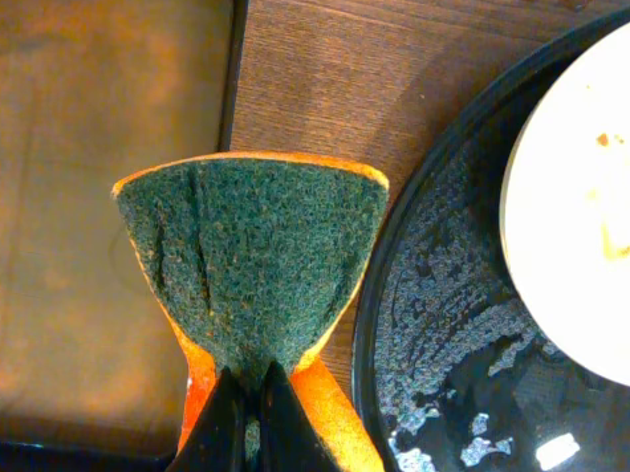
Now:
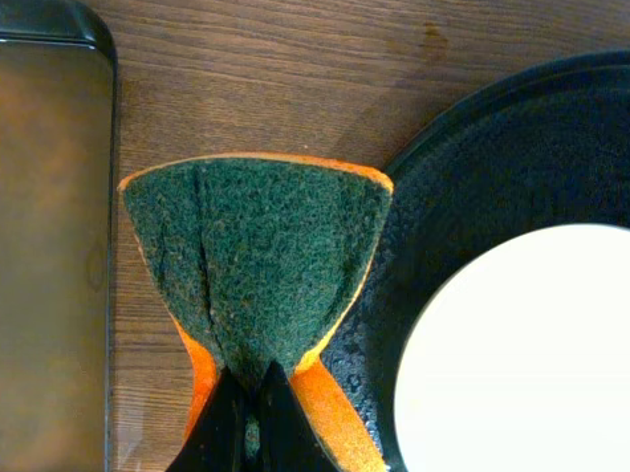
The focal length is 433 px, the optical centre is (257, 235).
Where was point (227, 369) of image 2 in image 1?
on the gripper
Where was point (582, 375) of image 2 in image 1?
out of view
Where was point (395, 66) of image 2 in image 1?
[528, 17]
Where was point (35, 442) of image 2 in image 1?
[114, 380]
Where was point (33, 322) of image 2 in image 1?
[123, 258]
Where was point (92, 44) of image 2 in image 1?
out of view
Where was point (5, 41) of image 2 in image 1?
out of view
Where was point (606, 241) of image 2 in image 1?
out of view
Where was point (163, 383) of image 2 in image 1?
hidden
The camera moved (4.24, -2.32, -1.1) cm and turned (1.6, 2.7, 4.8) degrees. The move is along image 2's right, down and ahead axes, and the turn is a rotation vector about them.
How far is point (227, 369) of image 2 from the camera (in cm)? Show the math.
Same point in image 1: it moves with the camera, so can't triangulate
Depth ≈ 8.9 cm
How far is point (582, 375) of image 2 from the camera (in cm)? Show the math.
Same point in image 1: out of view, so can't triangulate
Depth ≈ 25.4 cm
